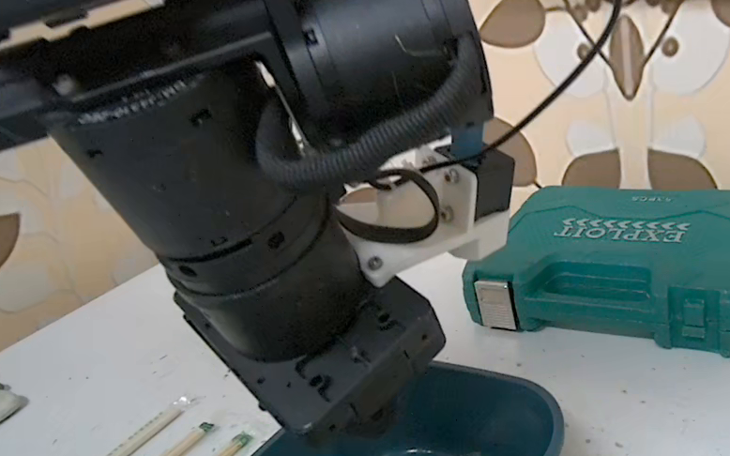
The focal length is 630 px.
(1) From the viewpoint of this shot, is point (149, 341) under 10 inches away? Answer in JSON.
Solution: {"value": false}
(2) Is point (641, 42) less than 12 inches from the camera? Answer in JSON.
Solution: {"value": false}
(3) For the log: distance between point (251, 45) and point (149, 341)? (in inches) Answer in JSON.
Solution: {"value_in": 22.6}
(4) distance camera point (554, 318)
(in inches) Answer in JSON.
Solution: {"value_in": 19.9}
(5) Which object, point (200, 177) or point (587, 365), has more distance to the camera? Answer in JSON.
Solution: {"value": "point (587, 365)"}
